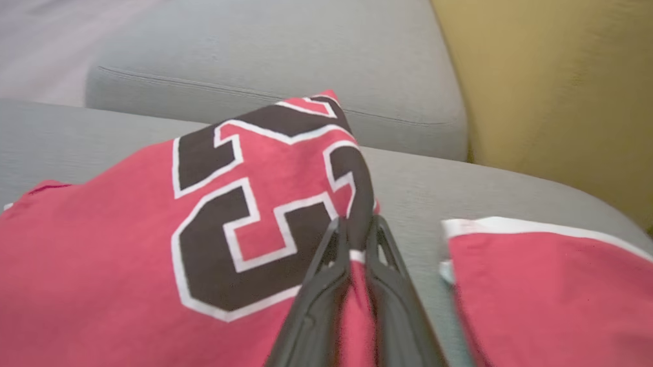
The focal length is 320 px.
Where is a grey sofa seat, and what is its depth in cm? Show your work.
Pixel: (309, 21)
Edge pixels: (143, 16), (449, 59)
Apparent size = √((449 − 143)² + (59 − 16)²) = 309 px
Actual size ≈ 48.9 cm
Distance = focal length × actual size / apparent size = 320 × 48.9 / 309 = 50.6 cm
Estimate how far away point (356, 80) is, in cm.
42.1
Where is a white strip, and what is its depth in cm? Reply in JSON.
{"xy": [495, 225], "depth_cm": 19.5}
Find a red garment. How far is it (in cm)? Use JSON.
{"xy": [590, 335], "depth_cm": 14.2}
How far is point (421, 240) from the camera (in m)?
0.216
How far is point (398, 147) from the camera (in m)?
0.420
